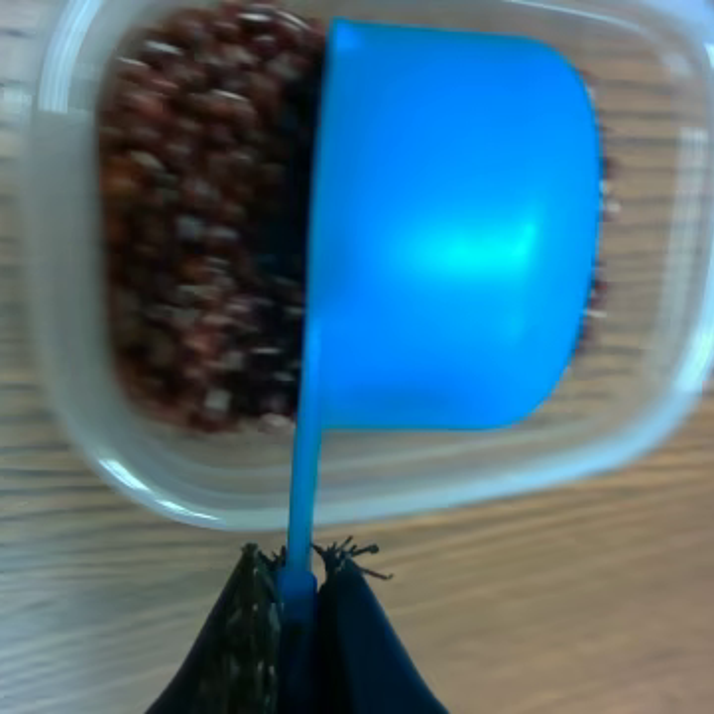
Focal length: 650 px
**Question:** Lateral offset, tool tip to the bowl at 653,48 (centimetres)?
**Answer:** right by 11.8

**Question:** My camera shows the bowl at 653,48; should I move up or down in this frame to point straight at it?
**Answer:** up

**Question:** What is the remaining forward travel for the fingers to reach the bowl at 653,48 (centimetres)? Just the number.
**Answer:** 18.0

